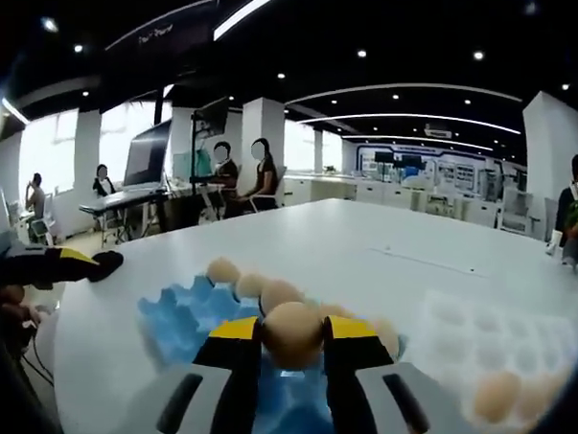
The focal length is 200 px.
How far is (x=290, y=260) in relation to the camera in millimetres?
375

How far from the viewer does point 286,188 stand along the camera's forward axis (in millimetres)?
3857

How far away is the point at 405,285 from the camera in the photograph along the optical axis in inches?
10.56

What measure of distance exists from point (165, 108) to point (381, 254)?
516.7 cm

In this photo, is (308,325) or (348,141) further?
(348,141)

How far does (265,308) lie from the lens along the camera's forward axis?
172mm

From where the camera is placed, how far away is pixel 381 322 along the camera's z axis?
133 mm

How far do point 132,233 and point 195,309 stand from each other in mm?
2308

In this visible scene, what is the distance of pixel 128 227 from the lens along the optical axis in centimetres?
171.4

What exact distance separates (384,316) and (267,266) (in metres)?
0.21

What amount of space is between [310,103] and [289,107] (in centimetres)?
58.2

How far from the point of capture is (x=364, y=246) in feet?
1.44

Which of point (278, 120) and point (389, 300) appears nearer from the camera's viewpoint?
point (389, 300)

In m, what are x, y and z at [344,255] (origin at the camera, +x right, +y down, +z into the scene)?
(0.112, 0.077, 0.395)

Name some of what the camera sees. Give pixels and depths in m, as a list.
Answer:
- egg (291, 332): 0.093 m

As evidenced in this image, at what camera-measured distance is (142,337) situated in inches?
5.92

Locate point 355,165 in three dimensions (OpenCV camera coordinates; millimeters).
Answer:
(2233, -1769, 6479)

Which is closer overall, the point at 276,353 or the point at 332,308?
the point at 276,353
